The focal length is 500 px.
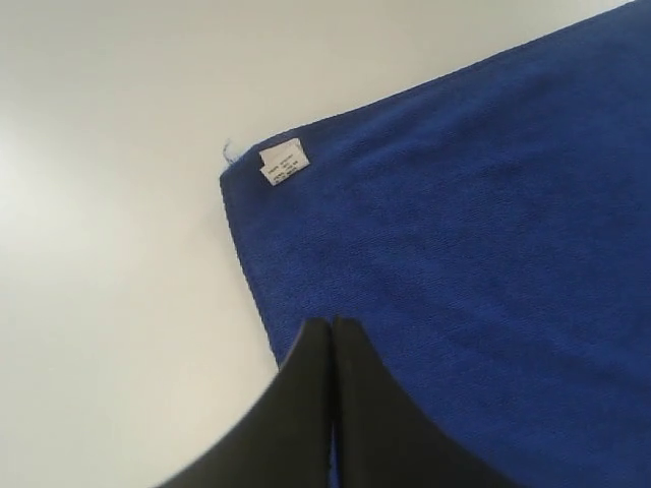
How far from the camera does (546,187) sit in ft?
0.91

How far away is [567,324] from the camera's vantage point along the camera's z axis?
25.1 centimetres

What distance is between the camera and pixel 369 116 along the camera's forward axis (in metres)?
0.30

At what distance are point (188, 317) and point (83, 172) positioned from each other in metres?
0.12

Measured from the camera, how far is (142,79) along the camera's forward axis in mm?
332

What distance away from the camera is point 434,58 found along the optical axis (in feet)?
1.03

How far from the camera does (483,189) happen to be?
11.06 inches

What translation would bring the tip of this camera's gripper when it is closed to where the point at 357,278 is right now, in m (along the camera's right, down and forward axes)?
(0.016, -0.002, 0.146)

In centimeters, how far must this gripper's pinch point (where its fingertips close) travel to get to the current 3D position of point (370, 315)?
14.3

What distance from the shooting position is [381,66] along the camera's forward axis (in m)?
0.32

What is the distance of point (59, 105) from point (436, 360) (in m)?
0.28

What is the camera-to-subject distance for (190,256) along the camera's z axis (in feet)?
0.93

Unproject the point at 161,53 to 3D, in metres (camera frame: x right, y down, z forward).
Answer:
(-0.109, -0.113, 0.338)

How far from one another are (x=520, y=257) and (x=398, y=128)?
0.325ft

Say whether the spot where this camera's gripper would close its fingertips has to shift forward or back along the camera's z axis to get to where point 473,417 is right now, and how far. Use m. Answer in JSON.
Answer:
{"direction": "forward", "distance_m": 0.118}

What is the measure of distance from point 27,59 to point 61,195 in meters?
0.11

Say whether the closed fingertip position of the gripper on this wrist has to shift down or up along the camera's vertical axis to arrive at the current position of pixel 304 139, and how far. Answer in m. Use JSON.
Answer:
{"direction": "up", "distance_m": 0.081}

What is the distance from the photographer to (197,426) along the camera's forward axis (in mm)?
251

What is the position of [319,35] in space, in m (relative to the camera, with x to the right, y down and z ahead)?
(-0.002, -0.122, 0.330)

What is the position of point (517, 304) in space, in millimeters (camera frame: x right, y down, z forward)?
(99, 42, 257)

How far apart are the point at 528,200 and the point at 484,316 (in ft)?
0.23

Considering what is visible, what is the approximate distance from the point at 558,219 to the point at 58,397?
0.28 m
